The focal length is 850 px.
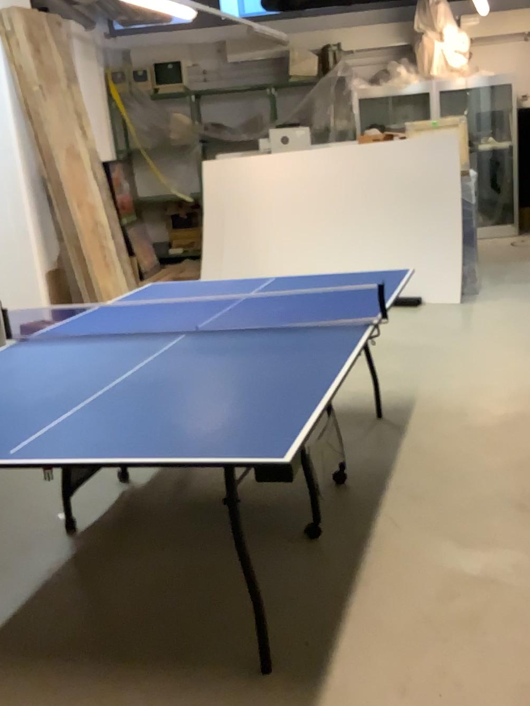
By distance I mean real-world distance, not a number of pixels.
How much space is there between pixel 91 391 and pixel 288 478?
45.5 inches

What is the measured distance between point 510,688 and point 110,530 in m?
1.80

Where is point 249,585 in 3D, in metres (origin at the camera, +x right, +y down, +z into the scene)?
(-0.05, 0.67, 2.45)

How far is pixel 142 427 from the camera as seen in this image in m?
2.28

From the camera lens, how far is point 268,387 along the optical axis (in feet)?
8.19

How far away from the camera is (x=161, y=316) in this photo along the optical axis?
342 cm

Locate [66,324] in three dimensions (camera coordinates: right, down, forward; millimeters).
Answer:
(-817, -118, 3559)

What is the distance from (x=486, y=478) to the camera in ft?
11.7

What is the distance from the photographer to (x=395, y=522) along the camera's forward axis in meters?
3.24

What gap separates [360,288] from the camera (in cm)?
340

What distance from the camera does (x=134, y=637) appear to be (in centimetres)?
267

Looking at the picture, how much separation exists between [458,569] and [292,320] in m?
1.10

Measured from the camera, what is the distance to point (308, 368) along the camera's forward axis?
2.64 m

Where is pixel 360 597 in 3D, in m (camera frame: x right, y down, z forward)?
(0.31, 0.80, 2.74)

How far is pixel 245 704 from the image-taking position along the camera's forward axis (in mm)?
2283
